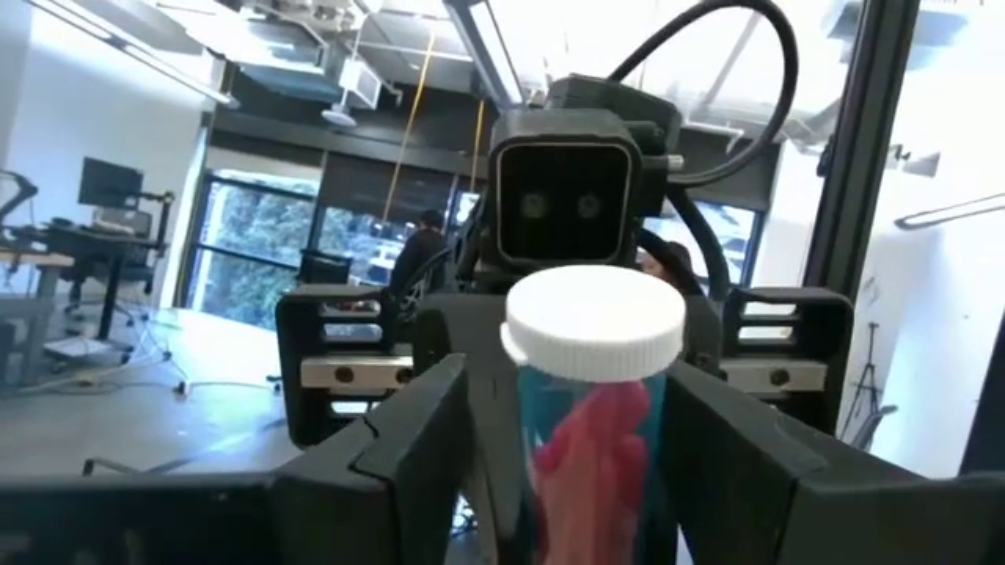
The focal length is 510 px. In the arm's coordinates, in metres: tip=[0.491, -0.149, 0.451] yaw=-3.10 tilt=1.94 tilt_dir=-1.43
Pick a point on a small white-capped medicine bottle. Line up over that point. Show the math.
Small white-capped medicine bottle: at (591, 331)
Where the gripper would land: (533, 460)
Gap right in the image: about -0.002 m
Gap up in the image: about -0.039 m (measured in the arm's xy plane; from this camera angle, the point appears above the landing spot)
Image right, in the arm's axes = (cos(yaw), sin(yaw)) = (cos(-3.10), sin(-3.10)) = (-0.999, -0.042)
Image up, in the arm's axes = (-sin(yaw), cos(yaw)) = (0.042, -0.999)
Move = gap right * image right + gap up * image up = -0.002 * (-0.999, -0.042) + (-0.039) * (0.042, -0.999) = (0.000, 0.039) m
Target = tip + move = (0.491, -0.149) + (0.000, 0.039) = (0.491, -0.110) m
Length of the move = sqrt(0.000^2 + 0.039^2) = 0.039 m
Lined up before the move (within 0.02 m)? 0.039 >= 0.02, so no
